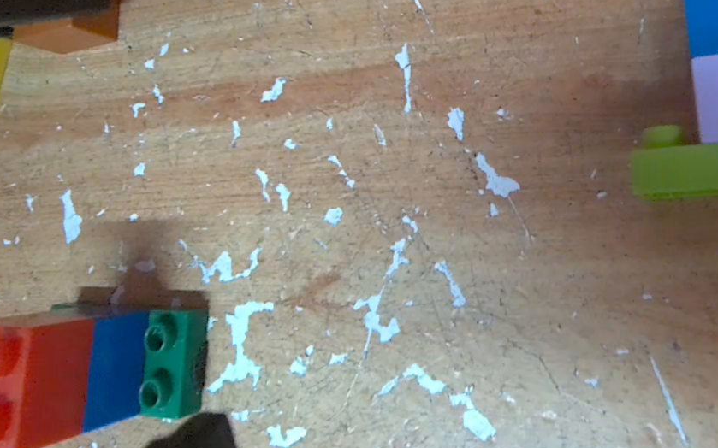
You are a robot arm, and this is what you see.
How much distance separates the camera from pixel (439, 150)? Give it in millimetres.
The camera is 184 mm from pixel (439, 150).
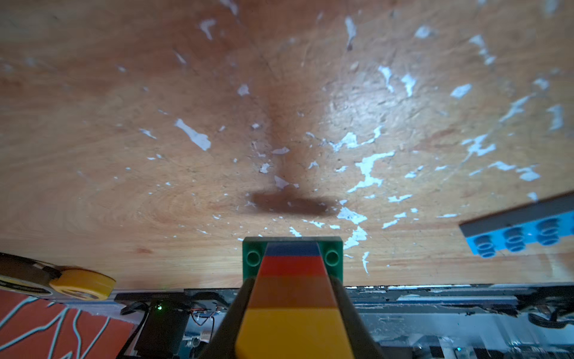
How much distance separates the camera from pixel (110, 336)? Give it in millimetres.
The camera is 510 mm from pixel (110, 336).
